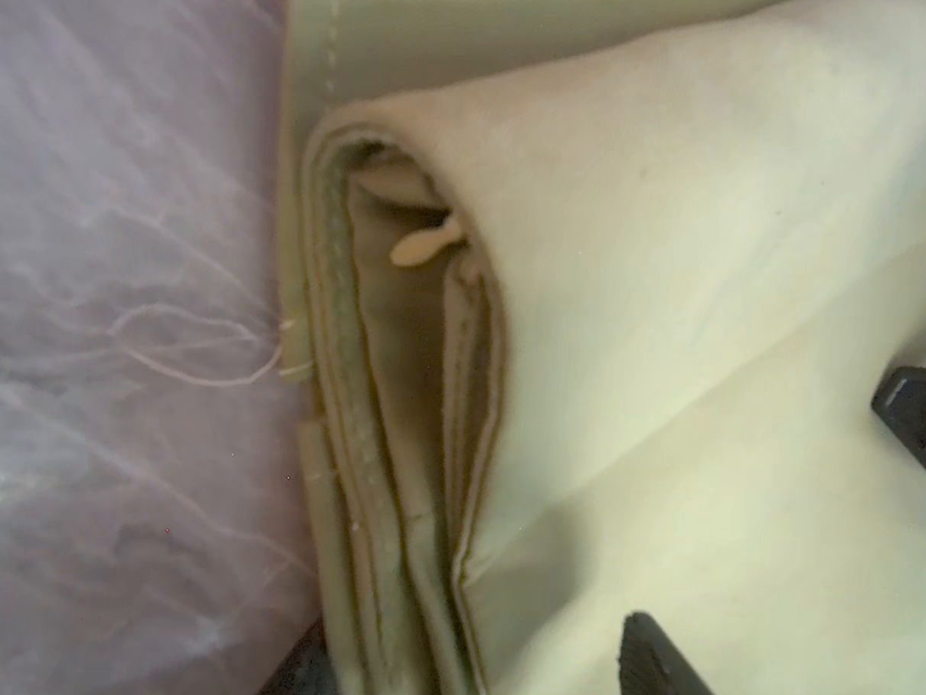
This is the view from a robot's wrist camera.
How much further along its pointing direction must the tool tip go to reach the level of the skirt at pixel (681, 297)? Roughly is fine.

Approx. 2 cm

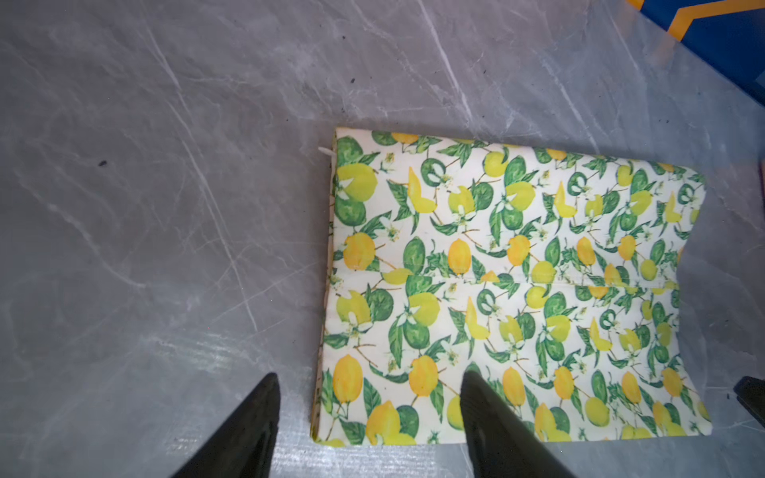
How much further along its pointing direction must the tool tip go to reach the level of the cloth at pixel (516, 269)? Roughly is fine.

Approx. 11 cm

